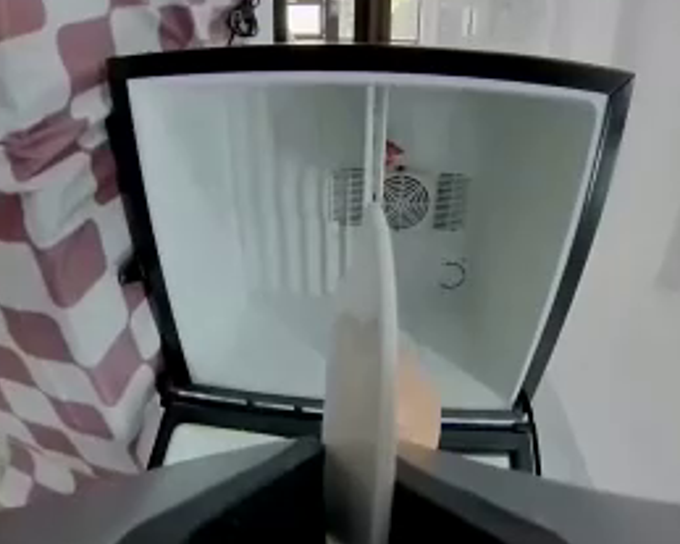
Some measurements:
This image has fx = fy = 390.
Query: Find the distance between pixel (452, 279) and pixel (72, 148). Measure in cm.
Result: Close to 53.6 cm.
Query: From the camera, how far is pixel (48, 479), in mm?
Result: It's 540 mm away.
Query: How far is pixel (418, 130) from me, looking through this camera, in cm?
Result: 49.8 cm, roughly.
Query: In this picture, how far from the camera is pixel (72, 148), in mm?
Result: 302 mm from the camera.
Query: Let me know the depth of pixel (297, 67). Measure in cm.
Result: 28.9 cm from the camera.
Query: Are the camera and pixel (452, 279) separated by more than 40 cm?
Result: Yes
